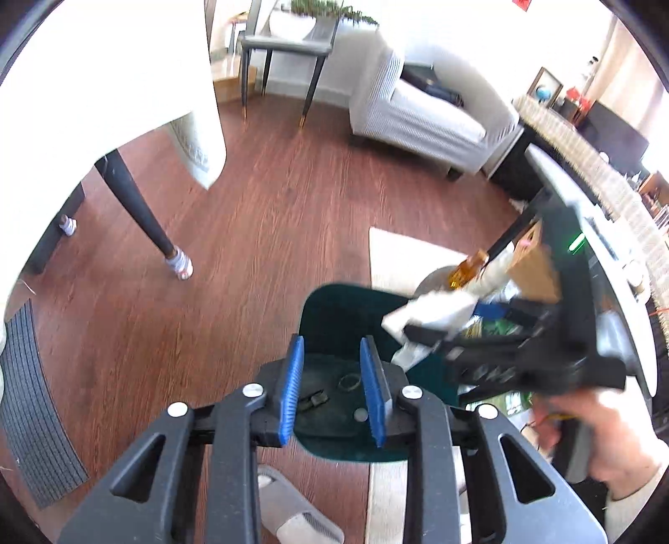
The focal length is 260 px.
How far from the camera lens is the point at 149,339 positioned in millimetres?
467

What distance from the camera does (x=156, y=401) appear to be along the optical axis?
40.3 centimetres

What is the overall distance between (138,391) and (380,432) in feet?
1.909

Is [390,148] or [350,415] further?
[390,148]

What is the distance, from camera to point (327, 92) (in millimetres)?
1298

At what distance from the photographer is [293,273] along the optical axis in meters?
0.662

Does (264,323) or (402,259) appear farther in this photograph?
(402,259)

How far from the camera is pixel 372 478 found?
42.9 centimetres

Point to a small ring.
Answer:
(349,383)

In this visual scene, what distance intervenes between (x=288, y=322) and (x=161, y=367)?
31.9cm

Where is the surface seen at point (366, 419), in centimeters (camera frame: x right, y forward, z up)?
(7.6, 50.1, -31.3)

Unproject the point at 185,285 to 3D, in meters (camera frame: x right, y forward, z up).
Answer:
(-0.362, 0.562, -0.020)

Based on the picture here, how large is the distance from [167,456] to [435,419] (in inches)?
3.13

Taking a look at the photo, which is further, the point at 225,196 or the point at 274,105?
the point at 274,105

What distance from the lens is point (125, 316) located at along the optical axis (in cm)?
47.0

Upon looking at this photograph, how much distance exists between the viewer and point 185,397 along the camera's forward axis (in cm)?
43.2

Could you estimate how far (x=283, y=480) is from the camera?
382 millimetres

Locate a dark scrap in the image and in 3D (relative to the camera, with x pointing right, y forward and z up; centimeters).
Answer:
(314,400), at (-3.5, 45.0, -23.4)

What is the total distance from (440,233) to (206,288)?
32.65 inches
